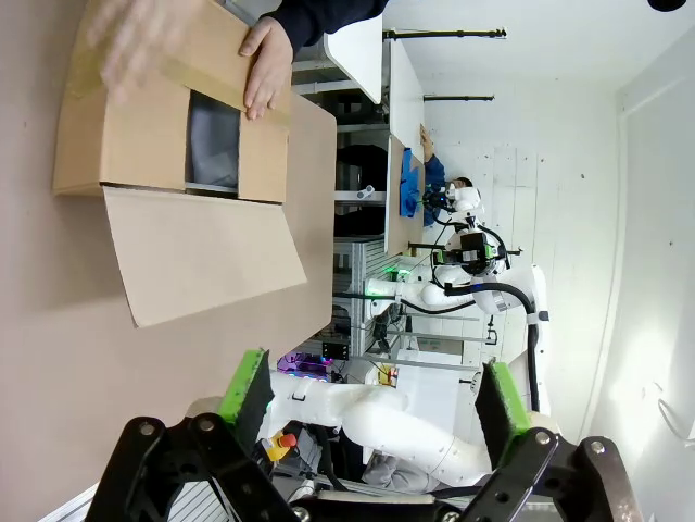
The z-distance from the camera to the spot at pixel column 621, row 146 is 2.585 metres.
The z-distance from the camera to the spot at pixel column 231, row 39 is 0.438 metres.
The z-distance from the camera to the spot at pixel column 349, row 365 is 2.097 metres.
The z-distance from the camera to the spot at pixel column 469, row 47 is 2.324 metres.
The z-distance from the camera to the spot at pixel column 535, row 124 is 2.815 metres.
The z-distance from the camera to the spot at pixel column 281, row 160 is 0.601 metres.
